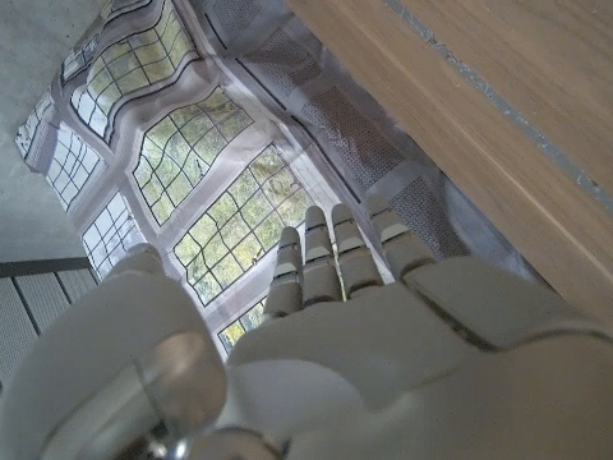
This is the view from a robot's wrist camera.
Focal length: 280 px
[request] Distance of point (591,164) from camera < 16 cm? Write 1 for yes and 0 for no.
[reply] 0
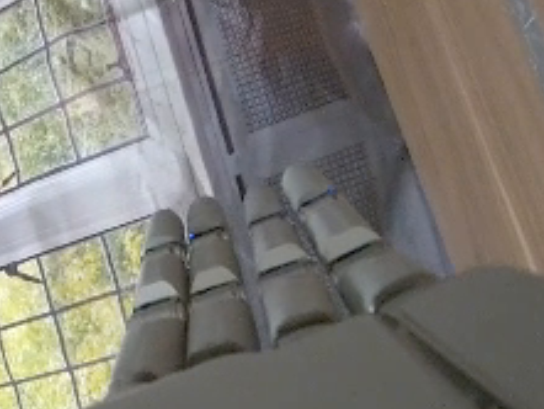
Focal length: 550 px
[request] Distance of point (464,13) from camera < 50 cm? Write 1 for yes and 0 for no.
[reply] 1
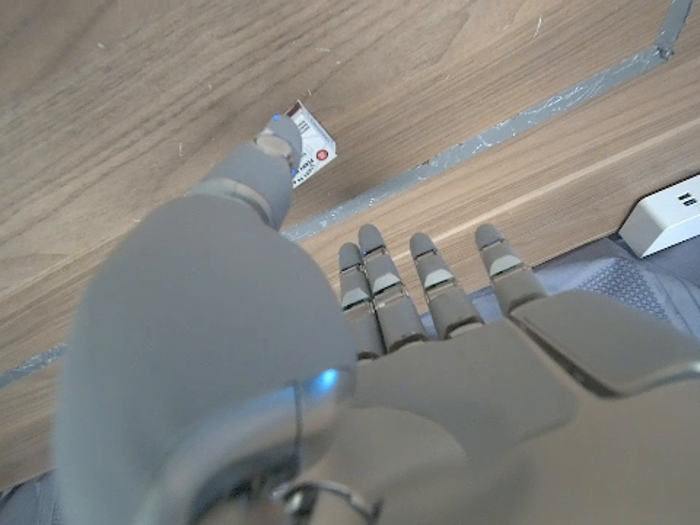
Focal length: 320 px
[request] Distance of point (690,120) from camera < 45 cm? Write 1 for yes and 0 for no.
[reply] 1
